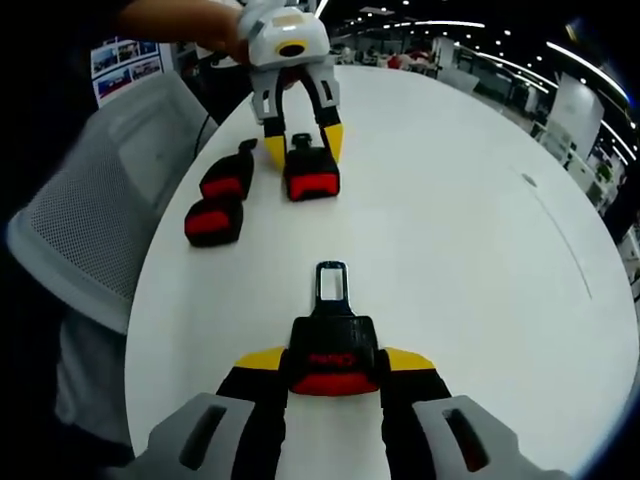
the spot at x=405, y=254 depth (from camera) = 6.9in
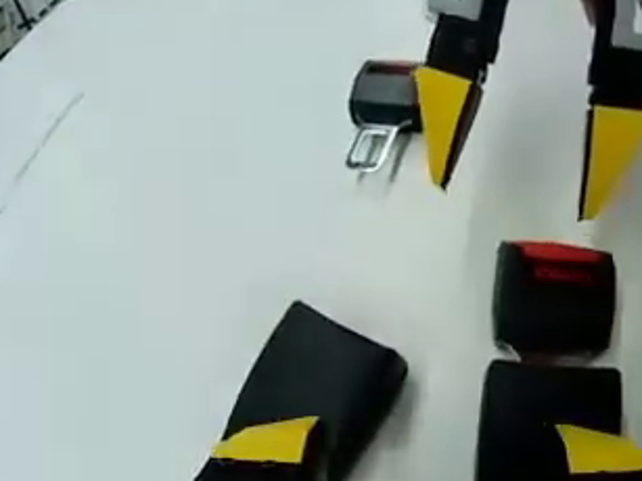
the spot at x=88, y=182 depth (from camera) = 12.5in
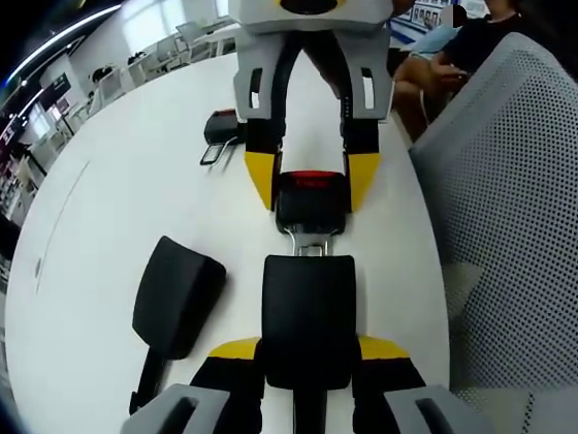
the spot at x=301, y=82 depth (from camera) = 12.0in
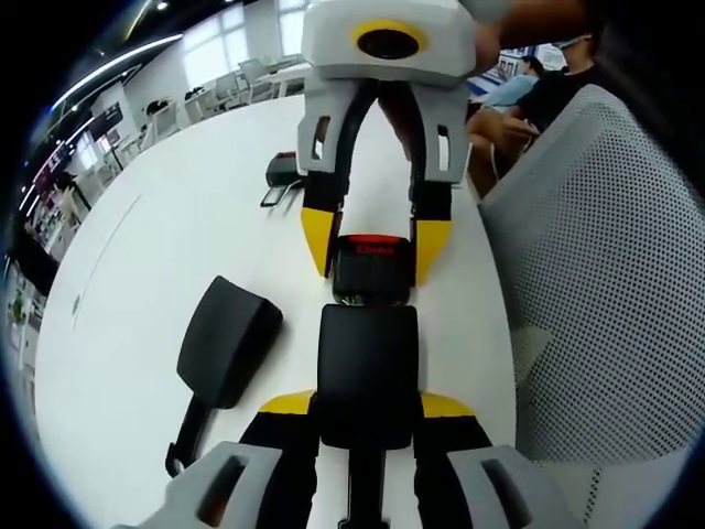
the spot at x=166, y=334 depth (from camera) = 5.6in
